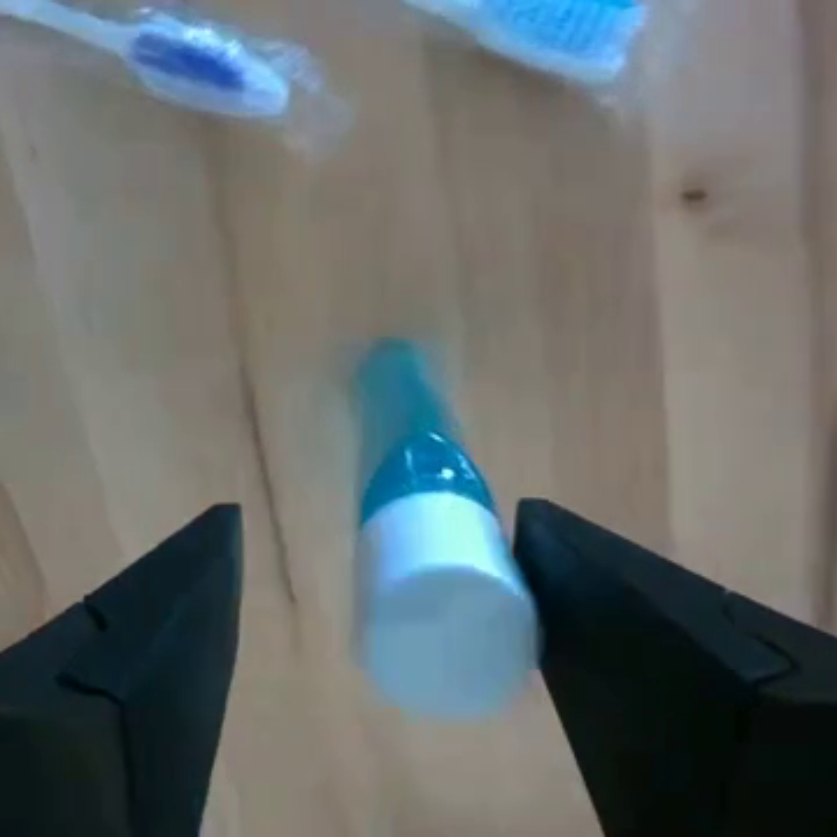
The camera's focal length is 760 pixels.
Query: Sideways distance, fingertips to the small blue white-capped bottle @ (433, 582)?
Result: Right by 3 mm.
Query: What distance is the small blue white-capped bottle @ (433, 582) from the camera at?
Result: 93 mm.
